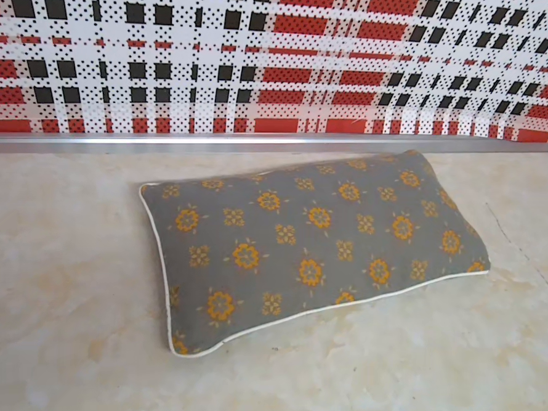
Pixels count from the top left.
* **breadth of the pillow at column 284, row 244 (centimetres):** 15
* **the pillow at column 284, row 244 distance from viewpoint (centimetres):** 39
